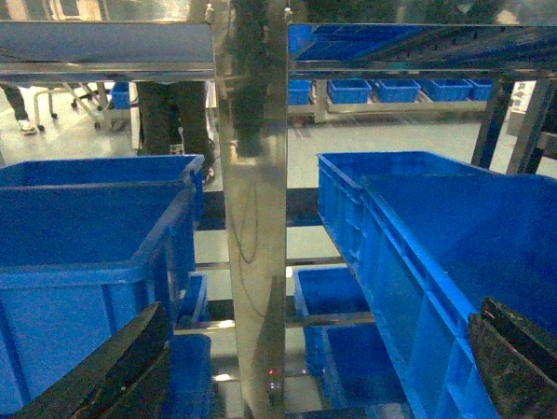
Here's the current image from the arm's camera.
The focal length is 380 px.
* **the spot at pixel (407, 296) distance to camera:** 41.3 centimetres
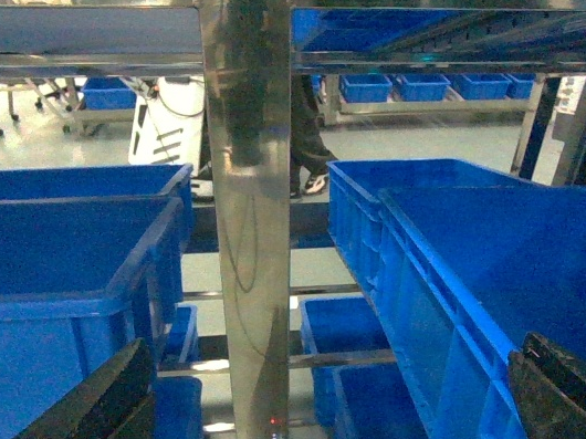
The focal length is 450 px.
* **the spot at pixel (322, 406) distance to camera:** 104.8 centimetres
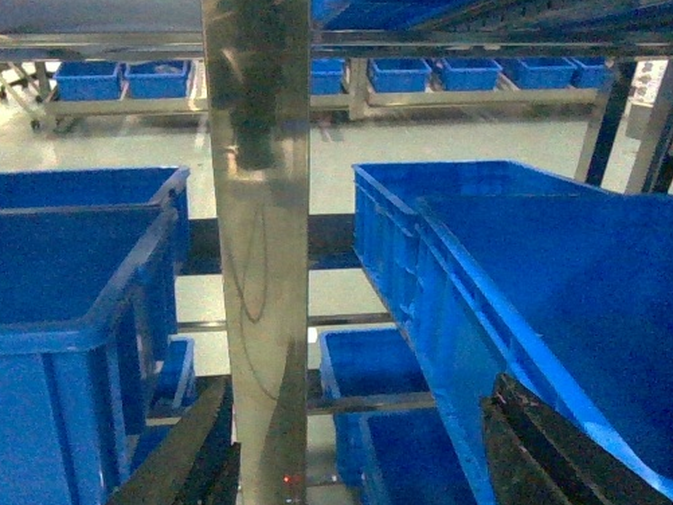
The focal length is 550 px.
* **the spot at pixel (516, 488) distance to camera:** 8.8 centimetres
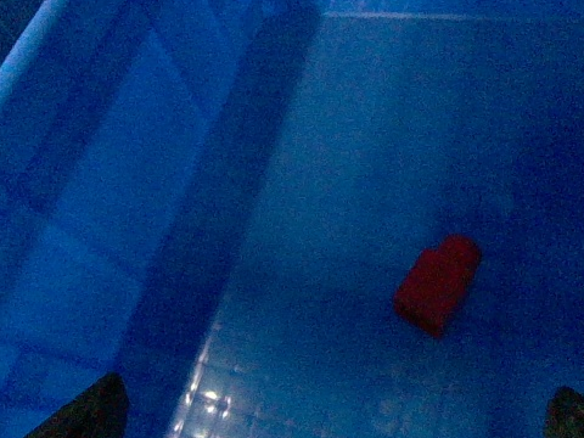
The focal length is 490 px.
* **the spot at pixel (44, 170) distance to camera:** 24.8 centimetres
